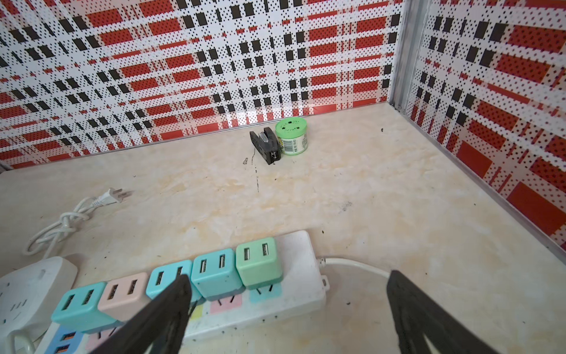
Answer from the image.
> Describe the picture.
A pale tabletop holds a white strip topped with colored cubes, a white cord, a small black object and a small round container, with patterned perforated panels behind.
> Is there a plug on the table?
Yes, a white plug with a coiled cord lies on the table.
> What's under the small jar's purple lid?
The lid is green, not purple.
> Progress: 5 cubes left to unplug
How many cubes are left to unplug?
There are 5 cubes left to unplug.
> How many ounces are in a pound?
There are 16 ounces in a pound.
> Distance from camera: which is greater, the spot at (194,46) or the long power strip at (300,260)? Tell me briefly.
Looks like the spot at (194,46).
> Which has the larger distance to the camera, the spot at (110,278) or the spot at (492,315)? Tell me briefly.
The spot at (110,278), I'd say.
> Estimate how far from the lens the spot at (119,133) is. Tell me briefly.
Roughly 59.9 centimetres from the viewpoint.
> Which is closest to the camera between the spot at (76,300) and the spot at (73,178)? Tell me briefly.
The spot at (76,300) sits closer.
